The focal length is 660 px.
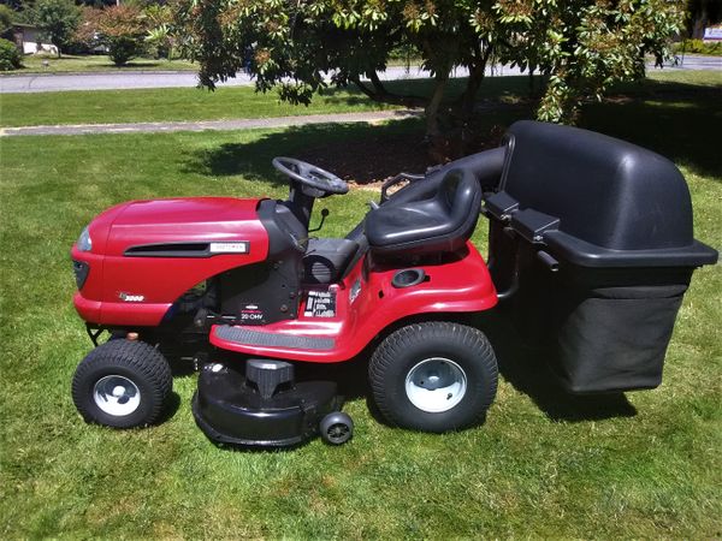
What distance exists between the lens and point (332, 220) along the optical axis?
670 centimetres

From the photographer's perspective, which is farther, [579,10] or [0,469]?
[579,10]

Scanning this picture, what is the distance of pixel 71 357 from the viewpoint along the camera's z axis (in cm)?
404

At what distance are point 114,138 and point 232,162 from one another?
303 centimetres

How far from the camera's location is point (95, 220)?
332cm

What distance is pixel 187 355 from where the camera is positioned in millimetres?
3588

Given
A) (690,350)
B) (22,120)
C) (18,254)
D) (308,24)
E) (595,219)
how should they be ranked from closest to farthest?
(595,219) < (690,350) < (18,254) < (308,24) < (22,120)

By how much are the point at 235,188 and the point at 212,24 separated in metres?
1.87

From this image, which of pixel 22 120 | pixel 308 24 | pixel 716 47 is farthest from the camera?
pixel 716 47

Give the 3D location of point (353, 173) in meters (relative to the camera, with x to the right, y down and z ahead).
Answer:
(-0.10, -1.26, 8.52)

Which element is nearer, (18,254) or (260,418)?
(260,418)

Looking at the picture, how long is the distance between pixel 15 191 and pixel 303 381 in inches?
241

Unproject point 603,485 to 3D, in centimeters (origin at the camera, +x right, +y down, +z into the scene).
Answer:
(109, 97, 296)

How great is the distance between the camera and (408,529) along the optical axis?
107 inches

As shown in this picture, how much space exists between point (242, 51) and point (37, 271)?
11.8 feet

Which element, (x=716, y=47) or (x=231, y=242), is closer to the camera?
(x=231, y=242)

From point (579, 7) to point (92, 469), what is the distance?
612 centimetres

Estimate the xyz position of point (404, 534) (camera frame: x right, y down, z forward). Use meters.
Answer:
(0.18, 1.09, 2.70)

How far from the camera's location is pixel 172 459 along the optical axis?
3107mm

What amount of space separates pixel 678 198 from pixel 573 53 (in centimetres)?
435

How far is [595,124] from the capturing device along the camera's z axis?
10648mm

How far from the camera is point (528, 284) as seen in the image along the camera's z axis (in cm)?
347

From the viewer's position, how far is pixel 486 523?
275 cm
